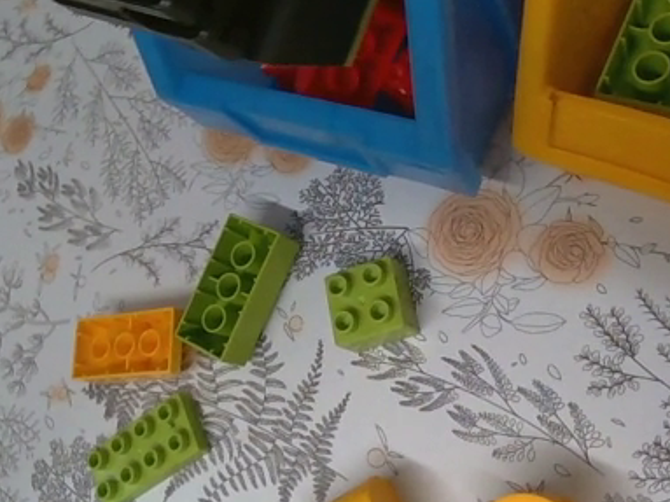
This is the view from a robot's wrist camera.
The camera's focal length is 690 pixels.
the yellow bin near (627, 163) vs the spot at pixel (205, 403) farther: The spot at pixel (205, 403)
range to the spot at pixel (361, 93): 0.301 meters
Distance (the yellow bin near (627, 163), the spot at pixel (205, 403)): 0.215 meters
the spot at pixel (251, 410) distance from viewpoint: 0.317 meters
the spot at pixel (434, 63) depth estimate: 0.218 meters
